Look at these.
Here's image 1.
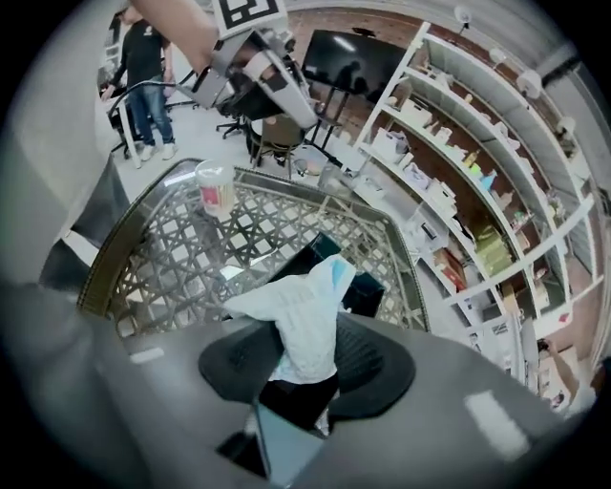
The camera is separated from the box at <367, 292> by 0.217 m.
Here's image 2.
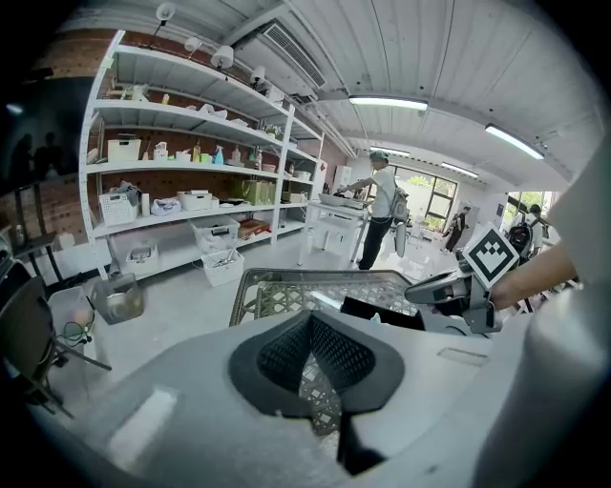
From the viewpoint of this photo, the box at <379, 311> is 0.309 m away.
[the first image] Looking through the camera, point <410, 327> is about 0.230 m away.
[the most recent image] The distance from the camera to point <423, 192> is 4.309 m.
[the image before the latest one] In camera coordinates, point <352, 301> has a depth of 0.220 m.
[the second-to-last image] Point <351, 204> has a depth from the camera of 0.378 m.
